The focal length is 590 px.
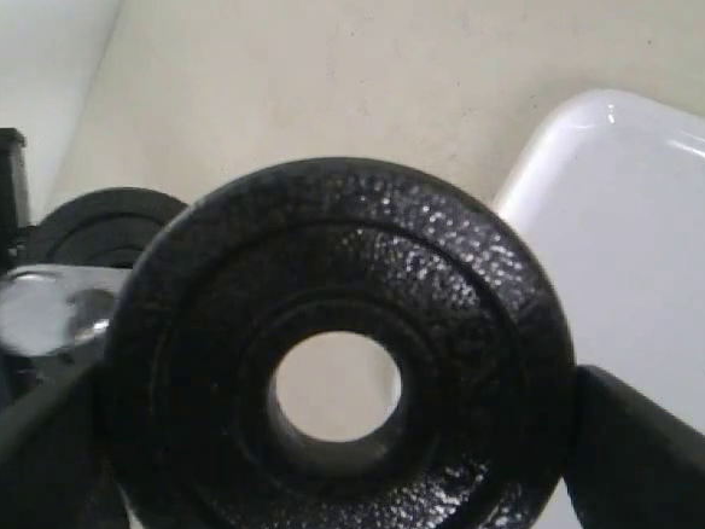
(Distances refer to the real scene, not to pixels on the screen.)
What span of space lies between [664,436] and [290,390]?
343 millimetres

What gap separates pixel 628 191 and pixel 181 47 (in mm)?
511

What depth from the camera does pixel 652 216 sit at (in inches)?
9.95

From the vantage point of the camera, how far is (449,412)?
9.3 centimetres

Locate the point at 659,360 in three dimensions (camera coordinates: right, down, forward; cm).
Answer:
(12.2, 3.8, 24.2)

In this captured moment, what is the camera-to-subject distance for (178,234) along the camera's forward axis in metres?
0.088

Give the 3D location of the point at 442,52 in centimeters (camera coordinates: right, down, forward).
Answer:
(5.4, -12.7, 35.5)

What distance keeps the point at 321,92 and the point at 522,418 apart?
14.82 inches

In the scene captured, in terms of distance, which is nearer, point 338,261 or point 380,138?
point 338,261

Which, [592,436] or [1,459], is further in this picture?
[592,436]

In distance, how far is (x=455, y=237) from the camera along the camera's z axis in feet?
0.294

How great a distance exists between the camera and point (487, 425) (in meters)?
0.093

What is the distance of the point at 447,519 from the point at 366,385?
0.863 feet

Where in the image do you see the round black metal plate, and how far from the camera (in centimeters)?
(442, 295), 9.1 centimeters

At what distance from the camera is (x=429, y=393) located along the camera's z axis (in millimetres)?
94

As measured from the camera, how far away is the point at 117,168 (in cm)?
69.9

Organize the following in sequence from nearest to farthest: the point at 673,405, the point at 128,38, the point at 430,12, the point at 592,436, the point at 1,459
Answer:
the point at 1,459 < the point at 592,436 < the point at 673,405 < the point at 430,12 < the point at 128,38

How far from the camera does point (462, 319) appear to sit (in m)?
0.092
